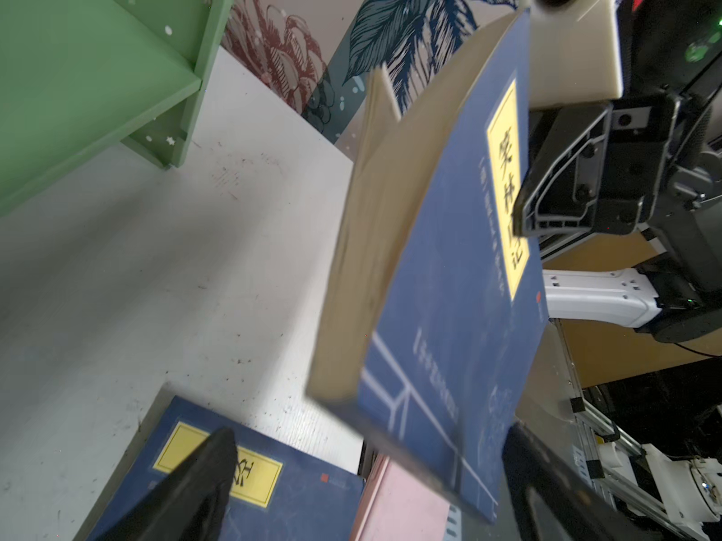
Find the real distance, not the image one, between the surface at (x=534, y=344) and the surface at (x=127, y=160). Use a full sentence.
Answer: A string stretched from the surface at (x=534, y=344) to the surface at (x=127, y=160) would measure 16.3 inches.
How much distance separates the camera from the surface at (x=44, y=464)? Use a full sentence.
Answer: The picture puts the surface at (x=44, y=464) at a depth of 8.1 inches.
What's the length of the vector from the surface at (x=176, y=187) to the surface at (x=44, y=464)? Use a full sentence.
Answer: Measured point to point, the surface at (x=176, y=187) and the surface at (x=44, y=464) are 9.8 inches apart.
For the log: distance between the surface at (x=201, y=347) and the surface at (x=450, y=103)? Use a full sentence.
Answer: The distance of the surface at (x=201, y=347) from the surface at (x=450, y=103) is about 11.4 inches.
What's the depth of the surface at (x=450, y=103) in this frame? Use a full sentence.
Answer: In this image, the depth of the surface at (x=450, y=103) is roughly 3.1 inches.
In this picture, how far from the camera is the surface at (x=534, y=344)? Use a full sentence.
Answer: From where the picture was taken, the surface at (x=534, y=344) is about 7.5 inches away.
